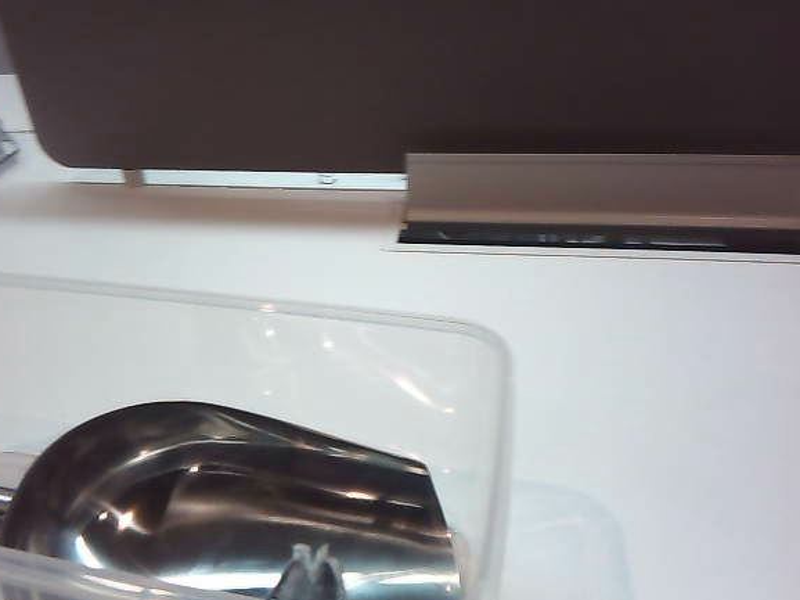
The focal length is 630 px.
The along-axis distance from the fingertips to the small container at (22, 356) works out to 19.7cm.
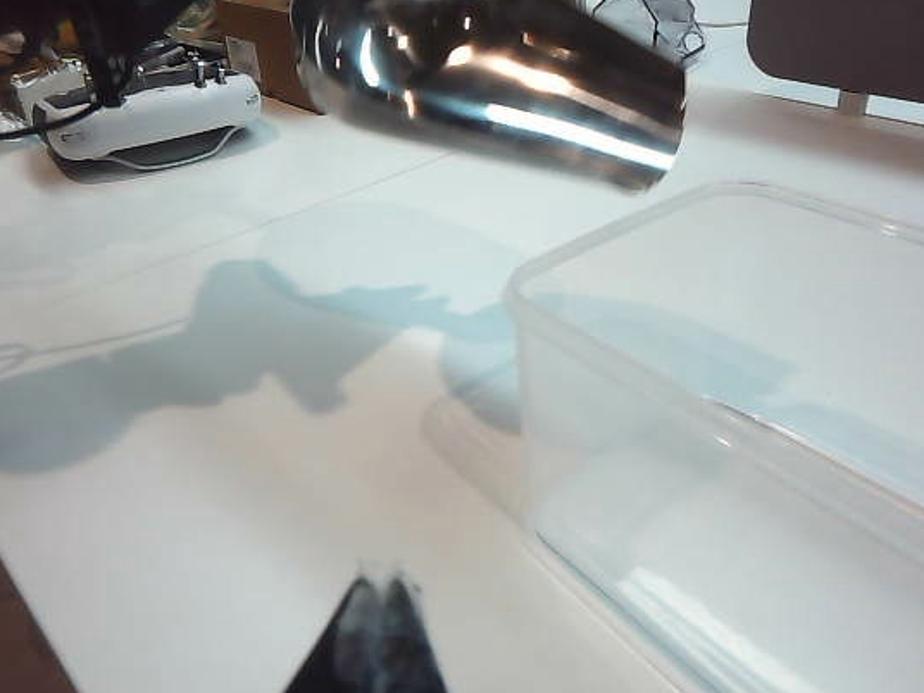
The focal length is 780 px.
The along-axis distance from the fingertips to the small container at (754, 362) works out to 22.6cm.
